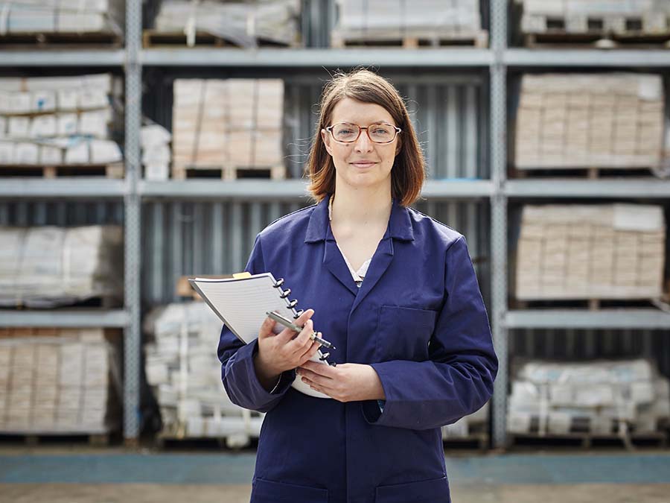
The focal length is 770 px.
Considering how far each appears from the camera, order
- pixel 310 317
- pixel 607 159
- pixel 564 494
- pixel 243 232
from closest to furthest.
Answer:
pixel 310 317
pixel 564 494
pixel 607 159
pixel 243 232

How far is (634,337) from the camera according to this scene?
26.5 feet

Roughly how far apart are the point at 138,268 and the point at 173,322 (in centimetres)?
66

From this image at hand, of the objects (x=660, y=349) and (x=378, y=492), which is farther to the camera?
(x=660, y=349)

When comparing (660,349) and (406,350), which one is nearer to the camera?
(406,350)

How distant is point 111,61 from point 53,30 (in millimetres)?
602

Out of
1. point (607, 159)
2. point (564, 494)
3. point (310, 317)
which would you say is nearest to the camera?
point (310, 317)

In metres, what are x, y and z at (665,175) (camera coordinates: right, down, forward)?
(3.14, -0.72, 7.21)

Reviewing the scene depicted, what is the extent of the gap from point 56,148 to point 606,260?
5198 mm

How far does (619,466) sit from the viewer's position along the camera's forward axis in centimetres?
657

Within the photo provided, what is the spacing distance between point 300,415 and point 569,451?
5.56 m

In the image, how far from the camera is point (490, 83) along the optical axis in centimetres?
768

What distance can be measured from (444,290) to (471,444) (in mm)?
5355

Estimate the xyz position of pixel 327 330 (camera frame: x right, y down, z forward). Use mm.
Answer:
(-20, 225, 2206)

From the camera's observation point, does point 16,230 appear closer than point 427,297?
No

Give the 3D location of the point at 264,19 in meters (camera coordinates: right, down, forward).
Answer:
(-0.66, -2.19, 7.36)

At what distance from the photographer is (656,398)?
23.4ft

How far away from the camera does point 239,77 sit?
27.4 ft

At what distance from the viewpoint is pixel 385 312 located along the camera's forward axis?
2176 millimetres

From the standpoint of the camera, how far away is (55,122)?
289 inches

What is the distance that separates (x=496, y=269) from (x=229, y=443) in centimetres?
291

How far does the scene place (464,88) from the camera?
8.27m

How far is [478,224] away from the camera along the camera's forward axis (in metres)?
8.24
